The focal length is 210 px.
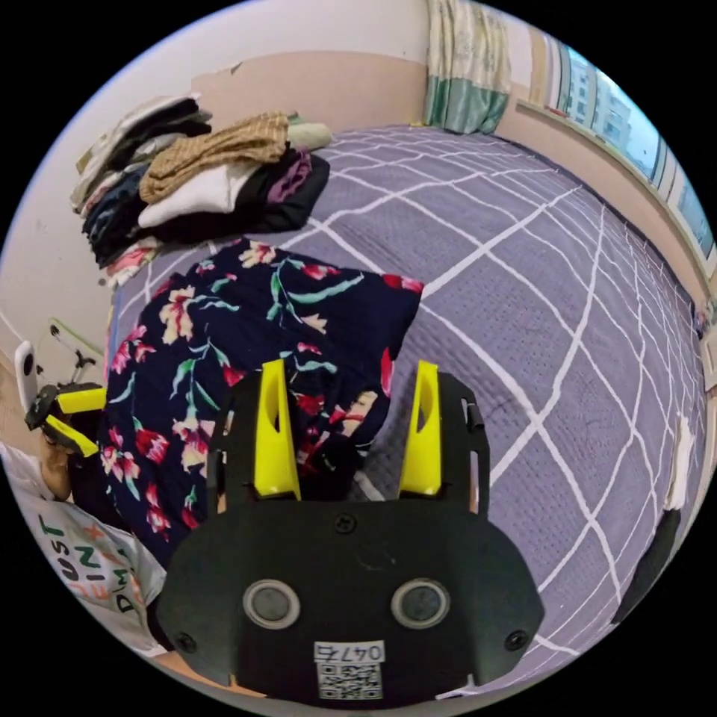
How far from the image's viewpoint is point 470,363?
0.770 ft

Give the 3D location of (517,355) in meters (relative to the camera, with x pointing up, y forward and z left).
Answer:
(0.013, 0.238, -0.211)

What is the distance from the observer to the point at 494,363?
0.23 m

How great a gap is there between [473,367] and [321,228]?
35.6 centimetres

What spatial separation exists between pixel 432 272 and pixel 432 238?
94mm

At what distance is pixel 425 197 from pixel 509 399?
0.47 m

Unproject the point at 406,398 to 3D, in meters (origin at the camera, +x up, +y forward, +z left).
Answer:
(-0.036, 0.216, -0.048)

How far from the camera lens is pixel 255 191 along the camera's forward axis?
11.03 inches

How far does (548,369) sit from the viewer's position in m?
0.23

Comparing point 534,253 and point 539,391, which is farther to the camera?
point 534,253

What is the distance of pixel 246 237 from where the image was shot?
353 millimetres

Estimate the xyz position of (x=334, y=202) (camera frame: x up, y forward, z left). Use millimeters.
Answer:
(363, 385, 60)

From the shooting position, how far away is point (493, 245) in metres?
0.32

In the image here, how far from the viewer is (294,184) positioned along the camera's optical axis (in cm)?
33.2

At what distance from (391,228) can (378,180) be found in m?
0.25

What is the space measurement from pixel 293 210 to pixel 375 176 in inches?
11.62

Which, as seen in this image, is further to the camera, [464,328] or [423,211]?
[423,211]

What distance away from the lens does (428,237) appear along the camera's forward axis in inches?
12.88

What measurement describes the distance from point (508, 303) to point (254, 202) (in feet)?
1.58

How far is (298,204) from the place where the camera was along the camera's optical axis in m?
0.33

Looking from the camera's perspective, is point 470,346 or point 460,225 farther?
point 460,225
